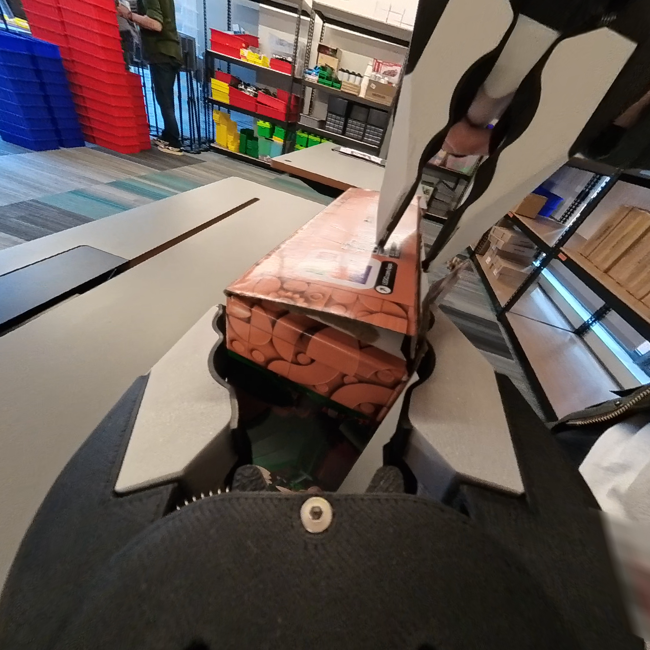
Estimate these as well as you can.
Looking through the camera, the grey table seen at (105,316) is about 15.7 inches away.
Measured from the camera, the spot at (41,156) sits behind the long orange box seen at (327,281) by 99.4 inches.
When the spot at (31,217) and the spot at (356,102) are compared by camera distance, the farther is the spot at (356,102).
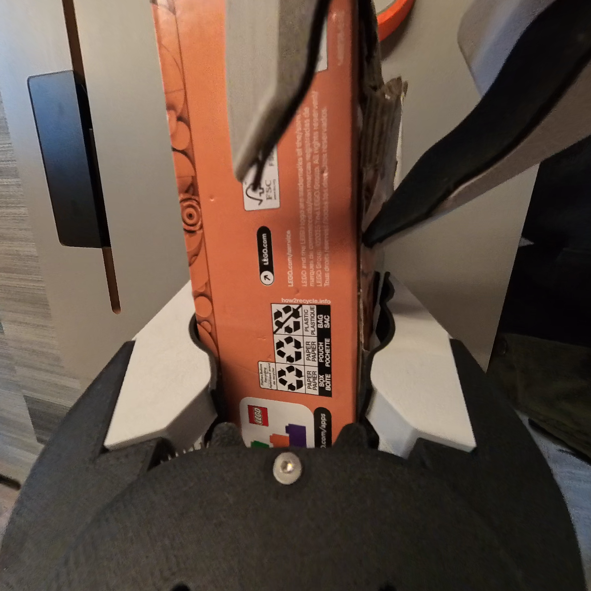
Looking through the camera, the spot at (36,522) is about 1.8 inches away.
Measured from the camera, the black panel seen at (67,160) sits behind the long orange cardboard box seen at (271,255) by 12.7 inches.
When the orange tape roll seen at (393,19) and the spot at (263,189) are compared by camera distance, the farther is the orange tape roll seen at (393,19).
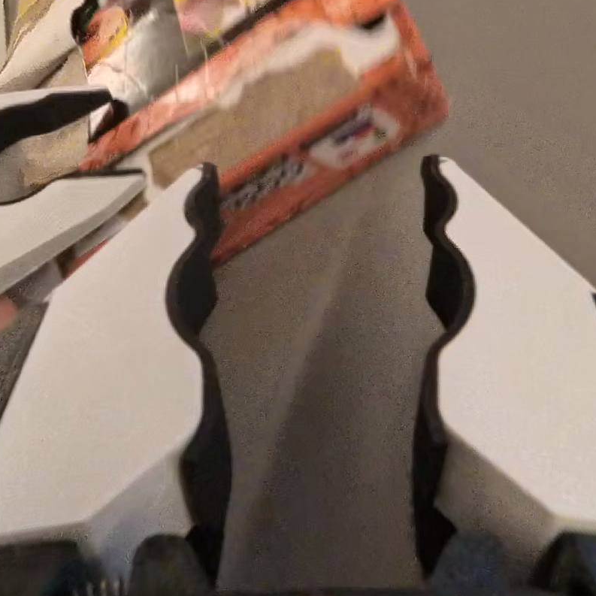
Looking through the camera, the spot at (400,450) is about 8.3 inches away.
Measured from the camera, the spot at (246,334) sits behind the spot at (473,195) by 5.7 inches.
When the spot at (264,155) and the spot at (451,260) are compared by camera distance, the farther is the spot at (264,155).
